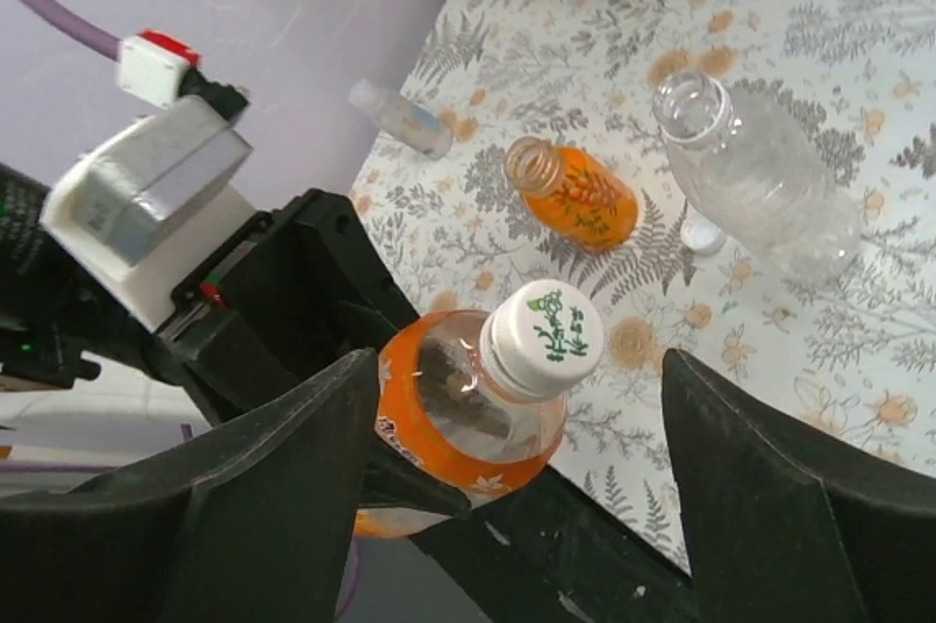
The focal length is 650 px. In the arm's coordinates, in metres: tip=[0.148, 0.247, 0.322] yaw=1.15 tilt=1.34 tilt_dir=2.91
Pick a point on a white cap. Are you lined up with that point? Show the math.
White cap: pixel (545, 335)
Going straight down, the gripper lands at: (859, 478)
Offset right in the picture ≈ -0.007 m
Offset up in the picture ≈ 0.014 m
Picture right, in the arm's axes = (cos(yaw), sin(yaw)) = (cos(1.15), sin(1.15)) = (0.408, 0.913)
Picture up, in the arm's axes = (-sin(yaw), cos(yaw)) = (-0.913, 0.408)
Move = offset right × picture right + offset up × picture up = -0.007 × (0.408, 0.913) + 0.014 × (-0.913, 0.408) = (-0.016, -0.001) m
New position = tip + move = (0.148, 0.247) + (-0.016, -0.001) = (0.132, 0.246) m
Length of the move = √((-0.016)² + (-0.001)²) = 0.016 m
Lined up (within 0.02 m)? 0.016 < 0.02, so yes
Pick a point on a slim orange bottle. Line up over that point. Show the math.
Slim orange bottle: pixel (569, 190)
Going straight down, the gripper lands at: (859, 478)
Offset right in the picture ≈ -0.137 m
Offset up in the picture ≈ 0.201 m
Picture right, in the arm's axes = (cos(yaw), sin(yaw)) = (cos(1.15), sin(1.15)) = (0.408, 0.913)
Picture up, in the arm's axes = (-sin(yaw), cos(yaw)) = (-0.913, 0.408)
Move = offset right × picture right + offset up × picture up = -0.137 × (0.408, 0.913) + 0.201 × (-0.913, 0.408) = (-0.239, -0.043) m
New position = tip + move = (0.148, 0.247) + (-0.239, -0.043) = (-0.091, 0.204) m
Length of the move = √((-0.239)² + (-0.043)²) = 0.243 m
Lined up before the move (within 0.02 m)? 0.243 ≥ 0.02, so no
